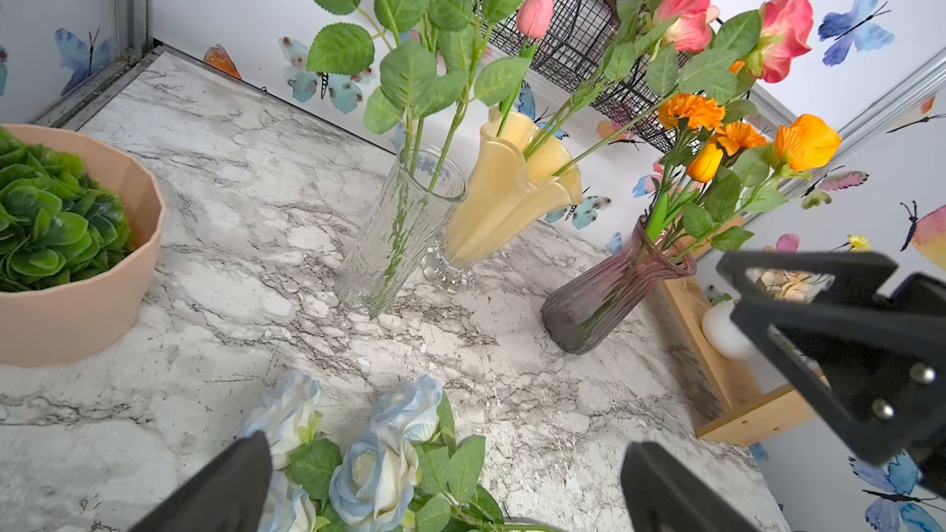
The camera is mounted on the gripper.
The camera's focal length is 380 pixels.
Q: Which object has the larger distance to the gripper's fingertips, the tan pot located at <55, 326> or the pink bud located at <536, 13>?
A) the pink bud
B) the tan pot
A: A
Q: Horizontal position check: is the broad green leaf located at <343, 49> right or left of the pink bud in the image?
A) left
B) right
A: A
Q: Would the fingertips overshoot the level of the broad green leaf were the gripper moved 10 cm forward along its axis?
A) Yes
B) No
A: B
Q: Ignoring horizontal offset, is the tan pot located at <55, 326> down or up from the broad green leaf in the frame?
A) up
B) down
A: B
